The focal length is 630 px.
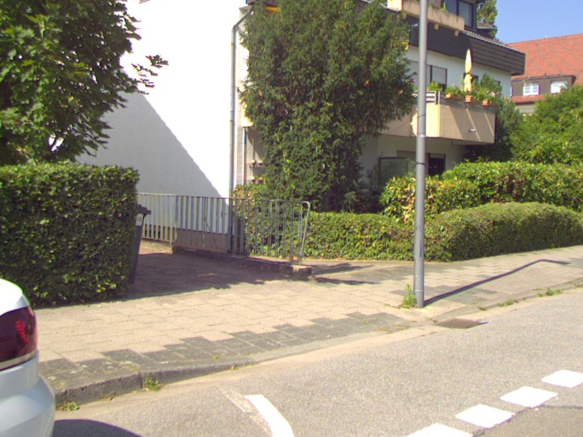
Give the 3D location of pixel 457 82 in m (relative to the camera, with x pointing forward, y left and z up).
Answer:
(22.24, -5.67, 4.51)

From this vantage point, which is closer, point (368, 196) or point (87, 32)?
point (87, 32)

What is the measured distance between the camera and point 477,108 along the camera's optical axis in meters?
19.7

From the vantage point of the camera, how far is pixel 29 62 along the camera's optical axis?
7882 millimetres

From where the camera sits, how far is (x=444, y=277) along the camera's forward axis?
10.2m

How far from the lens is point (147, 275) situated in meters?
8.80

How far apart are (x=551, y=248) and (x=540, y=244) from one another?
531 millimetres

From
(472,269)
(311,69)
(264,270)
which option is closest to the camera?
(264,270)

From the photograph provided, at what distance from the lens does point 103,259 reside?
23.3ft

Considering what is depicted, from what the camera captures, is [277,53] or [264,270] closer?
[264,270]

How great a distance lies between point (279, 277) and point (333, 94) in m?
5.39

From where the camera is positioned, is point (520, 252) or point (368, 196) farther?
point (368, 196)

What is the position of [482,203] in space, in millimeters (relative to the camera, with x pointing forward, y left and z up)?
(13467, -3893, 316)

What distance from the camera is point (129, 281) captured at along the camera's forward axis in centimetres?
748

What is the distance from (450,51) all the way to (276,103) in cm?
1027

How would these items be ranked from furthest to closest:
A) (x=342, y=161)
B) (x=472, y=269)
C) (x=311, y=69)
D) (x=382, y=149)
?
(x=382, y=149), (x=342, y=161), (x=311, y=69), (x=472, y=269)

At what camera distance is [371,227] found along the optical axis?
1303 centimetres

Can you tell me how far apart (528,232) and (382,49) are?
194 inches

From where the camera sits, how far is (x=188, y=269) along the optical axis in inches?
375

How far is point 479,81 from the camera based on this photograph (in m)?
22.2

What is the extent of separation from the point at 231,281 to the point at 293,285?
86cm

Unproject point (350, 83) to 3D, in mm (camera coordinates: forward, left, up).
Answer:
(13896, -1280, 2845)

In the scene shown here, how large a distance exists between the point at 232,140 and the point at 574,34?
1652 inches
